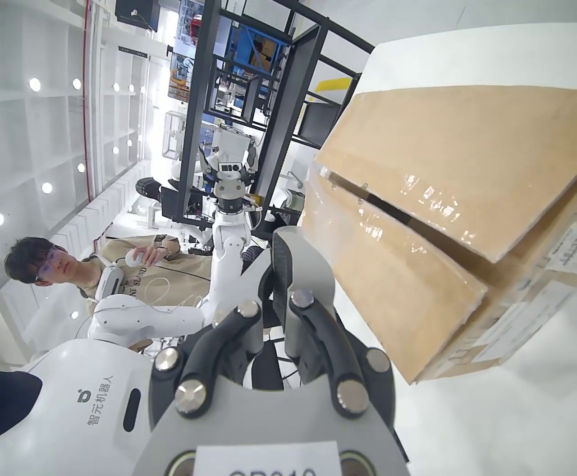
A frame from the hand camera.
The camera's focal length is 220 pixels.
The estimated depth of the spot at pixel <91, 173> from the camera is 449.8 cm.
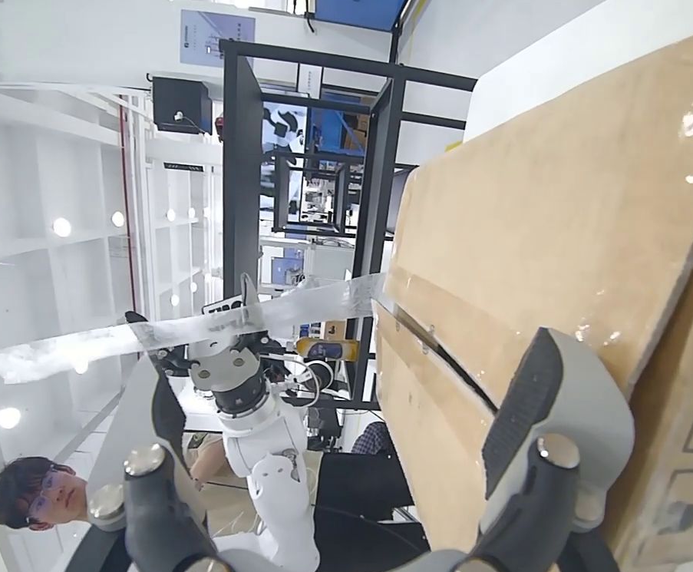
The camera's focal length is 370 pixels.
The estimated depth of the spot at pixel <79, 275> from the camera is 476.9 cm.
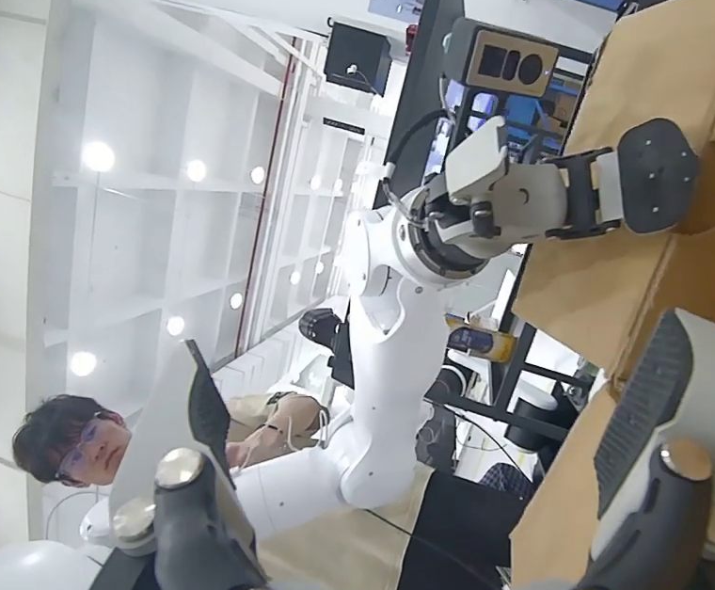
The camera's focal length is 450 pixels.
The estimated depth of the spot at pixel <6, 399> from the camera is 423.4 cm.
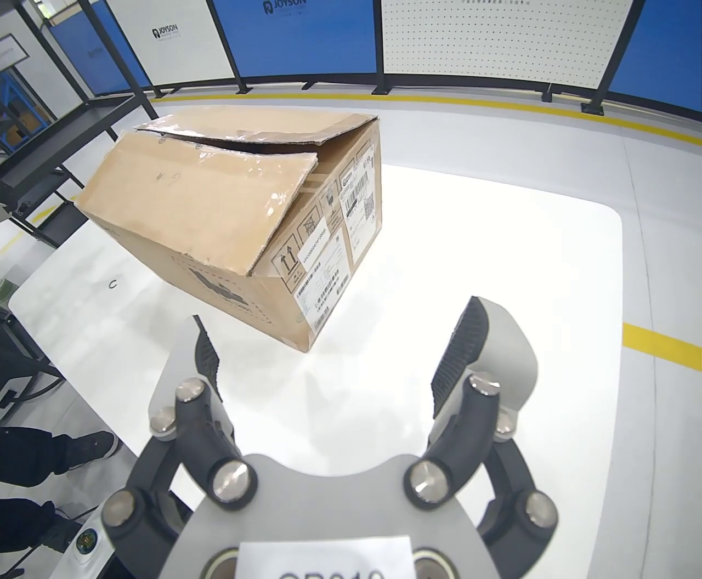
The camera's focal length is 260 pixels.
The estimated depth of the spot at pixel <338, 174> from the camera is 25.6 cm.
